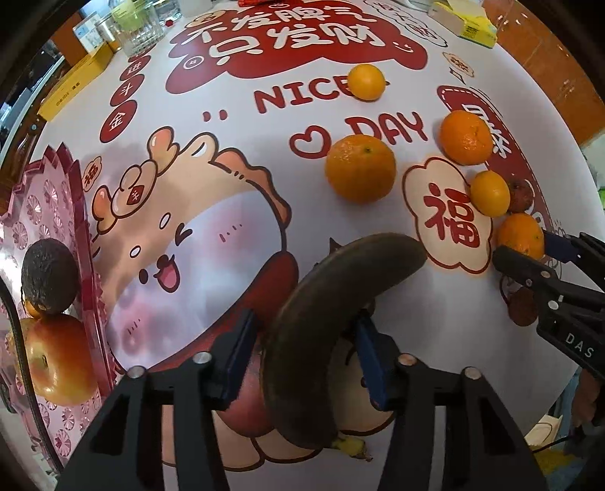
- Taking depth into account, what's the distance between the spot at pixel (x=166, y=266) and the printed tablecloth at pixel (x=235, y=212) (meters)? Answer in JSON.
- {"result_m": 0.057}
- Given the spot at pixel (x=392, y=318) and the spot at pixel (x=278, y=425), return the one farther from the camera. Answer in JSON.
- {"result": "spot at pixel (x=392, y=318)"}
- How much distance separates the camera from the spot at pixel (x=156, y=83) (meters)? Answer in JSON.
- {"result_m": 0.168}
